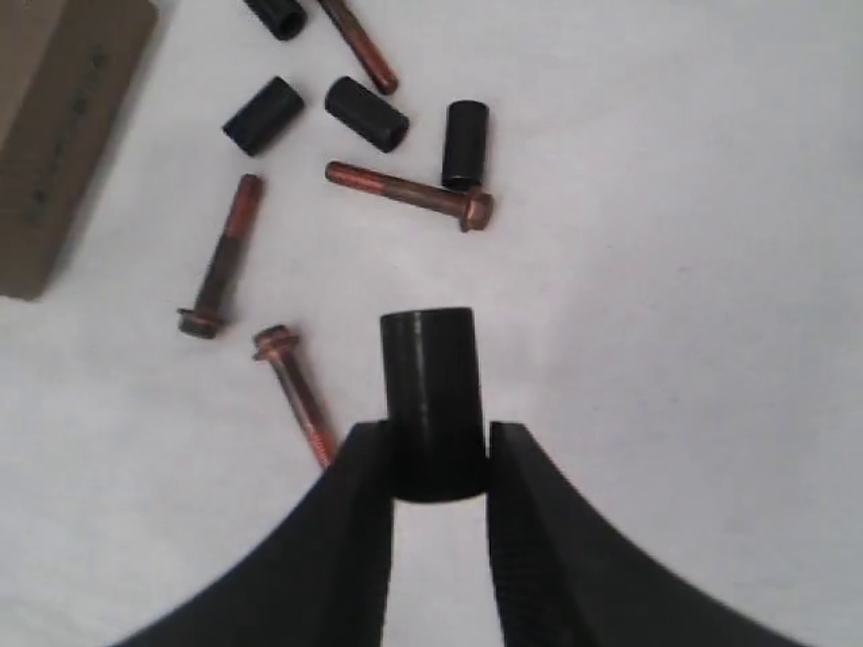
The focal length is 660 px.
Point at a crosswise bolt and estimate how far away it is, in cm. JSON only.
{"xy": [405, 192], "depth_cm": 28.2}
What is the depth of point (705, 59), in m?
0.283
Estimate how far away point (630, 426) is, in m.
0.267
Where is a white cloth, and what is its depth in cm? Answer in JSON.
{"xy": [674, 351], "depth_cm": 26.9}
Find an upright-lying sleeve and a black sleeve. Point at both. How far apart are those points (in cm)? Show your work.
Upright-lying sleeve: pixel (465, 143), depth ≈ 27.5 cm
Black sleeve: pixel (430, 371), depth ≈ 11.6 cm
Offset in the image plane ≈ 7.7 cm
Depth offset = 27.5 − 11.6 = 15.9 cm
Total distance = √(offset in the image plane² + depth offset²) = √(7.7² + 15.9²) = 17.7 cm
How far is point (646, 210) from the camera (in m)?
0.278
